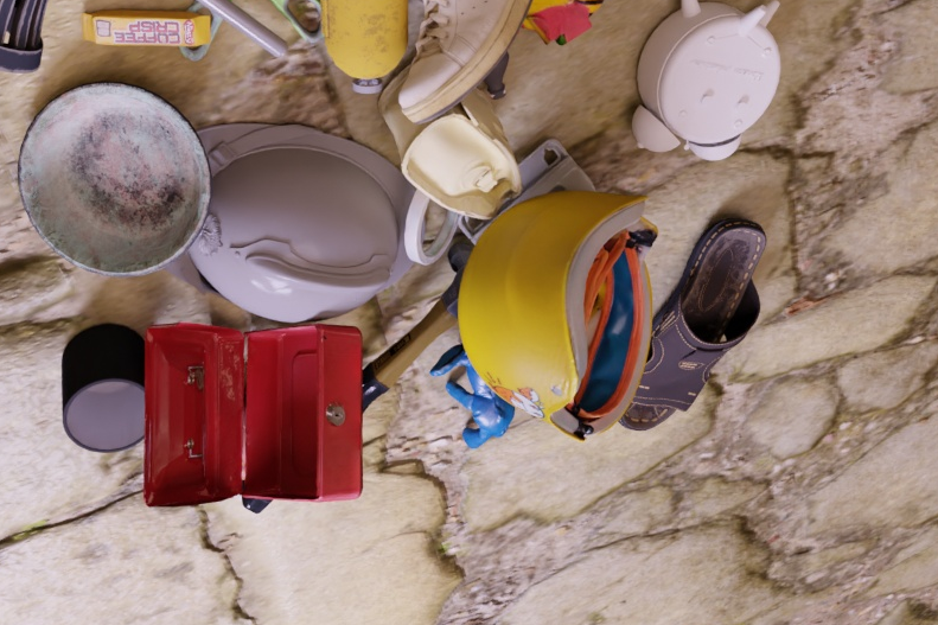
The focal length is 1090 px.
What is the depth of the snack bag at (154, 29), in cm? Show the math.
Edge pixels: (82, 26), (210, 29)
Actual size across the view ≈ 10.1 cm
Apparent size = √((210 − 82)² + (29 − 26)²) = 128 px
Distance = focal length × actual size ÷ apparent size = 1090 × 10.1 ÷ 128 = 86.0 cm
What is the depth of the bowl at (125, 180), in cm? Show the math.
Edge pixels: (114, 82), (114, 277)
Actual size across the view ≈ 15.7 cm
Apparent size = 277 − 82 = 195 px
Distance = focal length × actual size ÷ apparent size = 1090 × 15.7 ÷ 195 = 87.8 cm
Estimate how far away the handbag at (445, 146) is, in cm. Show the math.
Edge pixels: (407, 69), (468, 217)
Actual size across the view ≈ 13.7 cm
Apparent size = √((468 − 407)² + (217 − 69)²) = 160 px
Distance = focal length × actual size ÷ apparent size = 1090 × 13.7 ÷ 160 = 93.3 cm
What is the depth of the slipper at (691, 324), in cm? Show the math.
Edge pixels: (757, 223), (638, 430)
Actual size across the view ≈ 25.4 cm
Apparent size = √((757 − 638)² + (430 − 223)²) = 239 px
Distance = focal length × actual size ÷ apparent size = 1090 × 25.4 ÷ 239 = 115.8 cm
